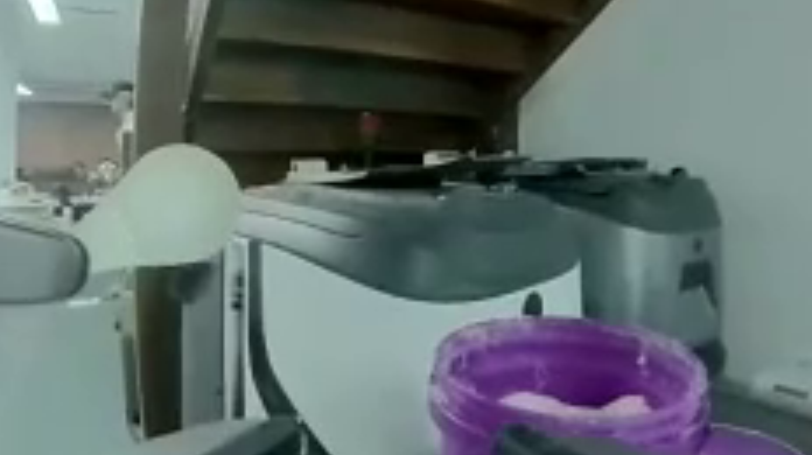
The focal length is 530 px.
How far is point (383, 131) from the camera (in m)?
1.886
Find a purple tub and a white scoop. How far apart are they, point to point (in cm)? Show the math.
Purple tub: pixel (575, 362), depth ≈ 37.9 cm
White scoop: pixel (176, 201), depth ≈ 20.0 cm
Gap in the image plane ≈ 26.3 cm
Depth gap = 37.9 - 20.0 = 17.9 cm
Distance = √(gap in the image plane² + depth gap²) = √(26.3² + 17.9²) = 31.8 cm
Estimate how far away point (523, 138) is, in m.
2.067
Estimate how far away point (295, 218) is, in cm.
74.1
